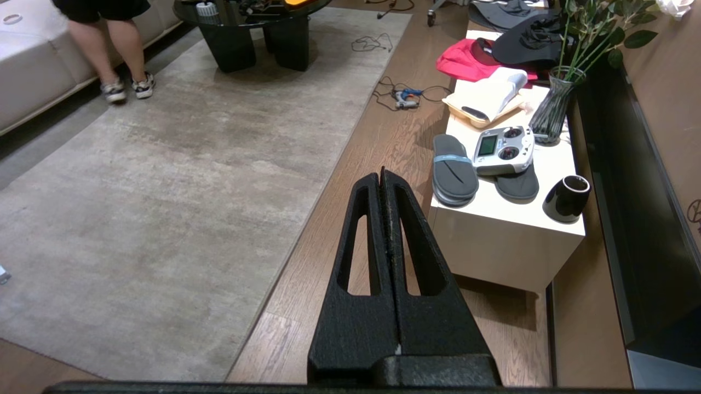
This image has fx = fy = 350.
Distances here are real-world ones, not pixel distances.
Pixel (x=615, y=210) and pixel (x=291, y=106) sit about 1588 mm from each other.
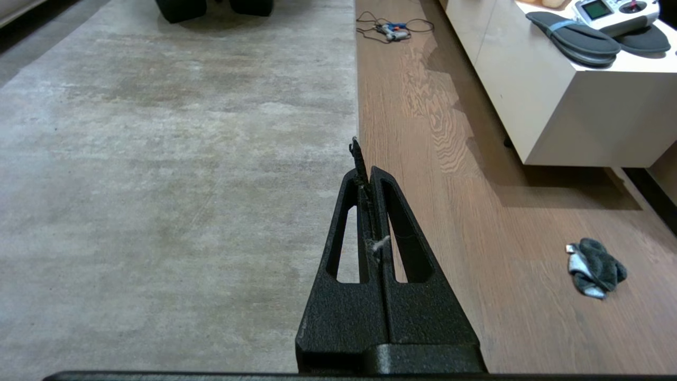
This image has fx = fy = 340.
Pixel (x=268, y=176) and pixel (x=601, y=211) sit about 1017 mm from each other.
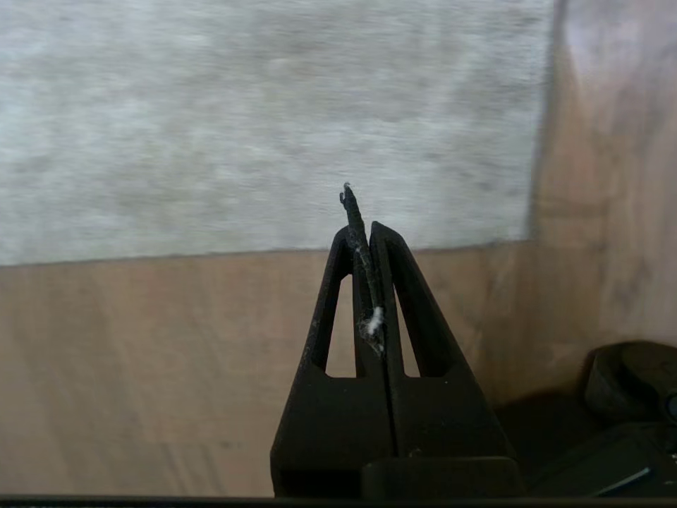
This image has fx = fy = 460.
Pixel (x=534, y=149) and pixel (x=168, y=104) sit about 355 mm from each other.
